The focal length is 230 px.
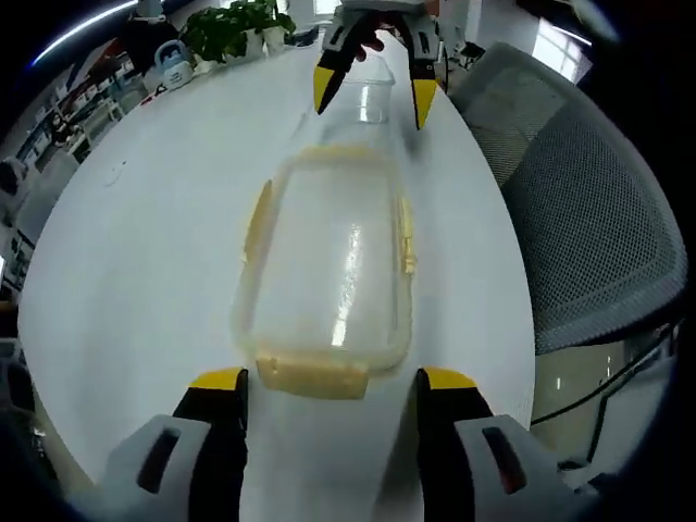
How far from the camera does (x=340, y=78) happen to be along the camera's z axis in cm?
17.5

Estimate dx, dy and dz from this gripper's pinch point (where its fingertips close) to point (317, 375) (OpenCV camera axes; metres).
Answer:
(-0.011, 0.011, -0.010)

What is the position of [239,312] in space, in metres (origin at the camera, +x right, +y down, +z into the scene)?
(-0.070, 0.034, 0.143)

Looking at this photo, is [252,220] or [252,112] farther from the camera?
[252,112]

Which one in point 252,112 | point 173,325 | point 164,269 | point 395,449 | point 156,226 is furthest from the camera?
point 252,112

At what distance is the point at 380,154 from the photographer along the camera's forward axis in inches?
8.26

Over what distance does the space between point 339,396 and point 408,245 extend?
0.109 metres

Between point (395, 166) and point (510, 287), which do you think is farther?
point (395, 166)

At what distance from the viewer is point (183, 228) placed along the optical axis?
0.180 meters

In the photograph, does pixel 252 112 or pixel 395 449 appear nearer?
pixel 395 449

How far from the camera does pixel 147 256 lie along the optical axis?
0.169 m

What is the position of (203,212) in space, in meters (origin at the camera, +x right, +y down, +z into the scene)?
(-0.132, -0.048, 0.187)

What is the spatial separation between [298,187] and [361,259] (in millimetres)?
88

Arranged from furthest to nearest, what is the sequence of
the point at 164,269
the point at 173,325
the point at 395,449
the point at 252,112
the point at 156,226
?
1. the point at 252,112
2. the point at 156,226
3. the point at 164,269
4. the point at 173,325
5. the point at 395,449

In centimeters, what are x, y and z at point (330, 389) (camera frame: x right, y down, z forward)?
(-0.7, 7.1, 11.6)

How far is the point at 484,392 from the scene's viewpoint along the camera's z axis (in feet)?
0.369

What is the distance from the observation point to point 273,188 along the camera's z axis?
19.3 centimetres

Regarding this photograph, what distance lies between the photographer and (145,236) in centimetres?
18.1

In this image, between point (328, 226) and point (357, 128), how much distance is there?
145 mm

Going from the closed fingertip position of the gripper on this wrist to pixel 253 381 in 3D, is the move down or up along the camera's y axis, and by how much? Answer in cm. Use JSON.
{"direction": "down", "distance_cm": 2.3}

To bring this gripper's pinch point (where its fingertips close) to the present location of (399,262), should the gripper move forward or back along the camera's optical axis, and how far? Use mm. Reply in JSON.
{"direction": "forward", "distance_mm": 32}

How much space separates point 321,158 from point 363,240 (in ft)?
0.341

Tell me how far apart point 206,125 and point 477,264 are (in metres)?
0.417

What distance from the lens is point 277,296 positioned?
14.8cm

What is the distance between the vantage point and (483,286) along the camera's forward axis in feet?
0.477

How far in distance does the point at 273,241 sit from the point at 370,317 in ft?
0.292

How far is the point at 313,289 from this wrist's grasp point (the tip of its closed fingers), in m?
0.045
